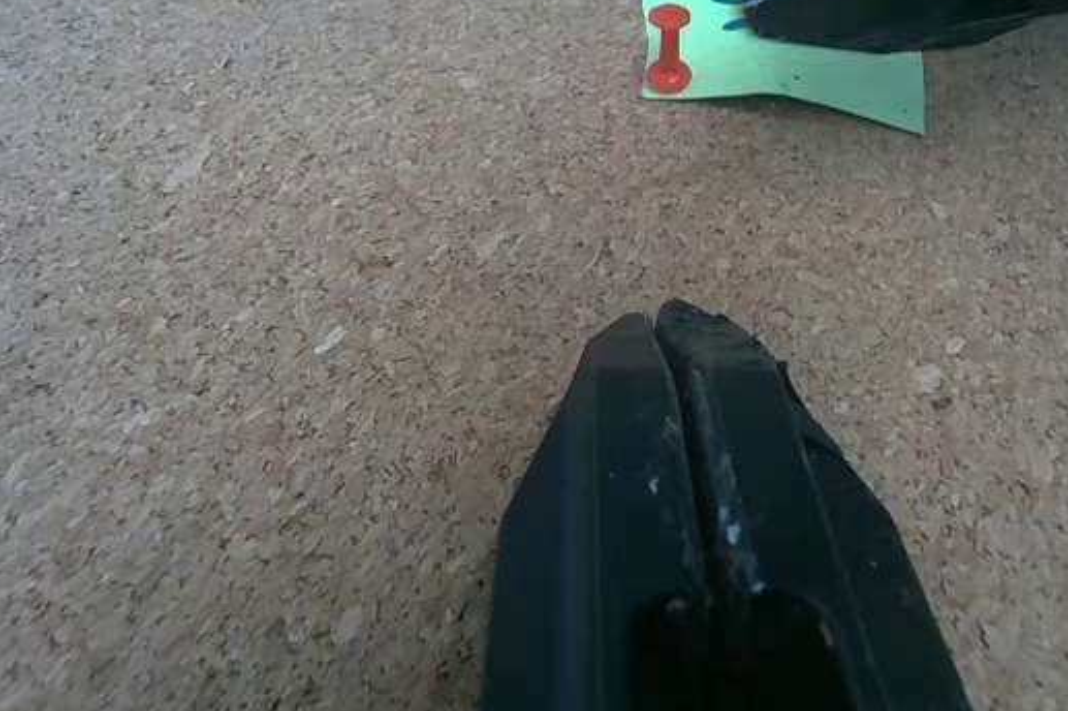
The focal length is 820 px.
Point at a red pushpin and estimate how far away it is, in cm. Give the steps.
Pixel: (668, 73)
Endpoints: (669, 5), (669, 91)
Apparent size = 91 − 5 = 86 px
Physical size ≈ 1.4 cm
Depth = focal length × physical size ÷ apparent size = 820 × 1.4 ÷ 86 = 13.3 cm
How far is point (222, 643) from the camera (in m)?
0.083
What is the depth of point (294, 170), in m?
0.123
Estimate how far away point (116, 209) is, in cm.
11.8
